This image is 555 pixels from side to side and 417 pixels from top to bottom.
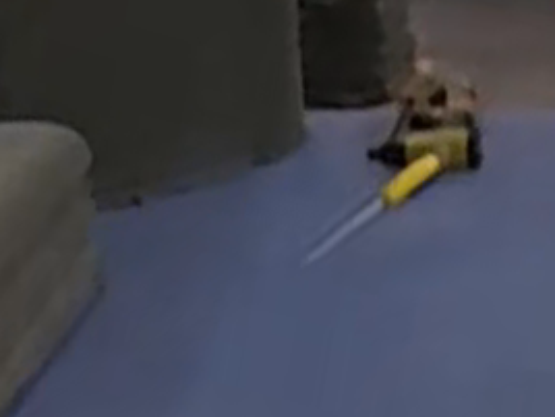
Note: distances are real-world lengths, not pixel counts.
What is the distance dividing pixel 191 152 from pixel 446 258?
0.451 meters

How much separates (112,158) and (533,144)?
1.787ft

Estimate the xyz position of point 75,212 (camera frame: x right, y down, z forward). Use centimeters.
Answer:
(-20.4, 0.4, 152.5)

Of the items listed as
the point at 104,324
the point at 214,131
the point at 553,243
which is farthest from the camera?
the point at 214,131

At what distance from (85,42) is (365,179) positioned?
0.391m

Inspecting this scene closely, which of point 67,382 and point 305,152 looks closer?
point 67,382

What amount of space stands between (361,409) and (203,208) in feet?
1.816

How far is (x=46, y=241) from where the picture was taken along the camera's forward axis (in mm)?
1479

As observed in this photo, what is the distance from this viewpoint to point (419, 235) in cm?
172.4

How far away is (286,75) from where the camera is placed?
199.4 cm

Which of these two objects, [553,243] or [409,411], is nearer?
[409,411]

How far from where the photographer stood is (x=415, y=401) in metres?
1.366

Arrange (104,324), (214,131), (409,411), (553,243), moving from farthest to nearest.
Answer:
(214,131) → (553,243) → (104,324) → (409,411)

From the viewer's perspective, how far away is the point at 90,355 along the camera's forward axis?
57.58 inches

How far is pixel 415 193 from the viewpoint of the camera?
1.852m

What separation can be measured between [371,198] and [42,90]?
0.435 meters

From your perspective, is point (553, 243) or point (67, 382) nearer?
point (67, 382)

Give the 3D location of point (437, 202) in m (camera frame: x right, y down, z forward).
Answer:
(0.190, -0.008, 1.821)

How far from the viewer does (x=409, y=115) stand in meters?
2.091

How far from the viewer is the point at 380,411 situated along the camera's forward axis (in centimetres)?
135.2

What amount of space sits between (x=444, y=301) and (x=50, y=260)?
1.312ft

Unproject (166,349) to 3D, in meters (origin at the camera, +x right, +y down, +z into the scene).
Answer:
(-0.107, 0.135, 1.461)

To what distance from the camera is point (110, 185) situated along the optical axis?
1.946 metres
